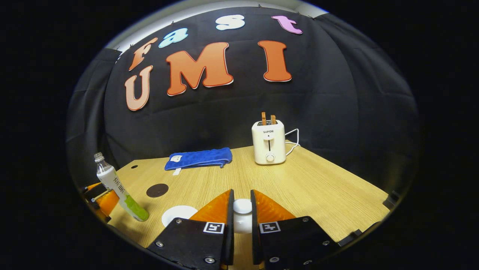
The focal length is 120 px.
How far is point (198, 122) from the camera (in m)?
0.63
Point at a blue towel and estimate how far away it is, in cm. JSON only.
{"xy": [217, 156], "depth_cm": 53.7}
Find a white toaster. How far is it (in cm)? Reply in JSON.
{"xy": [268, 133], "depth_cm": 40.5}
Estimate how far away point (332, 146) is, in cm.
54.5
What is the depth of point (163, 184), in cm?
36.2
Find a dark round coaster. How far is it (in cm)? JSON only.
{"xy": [158, 188], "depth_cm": 32.7}
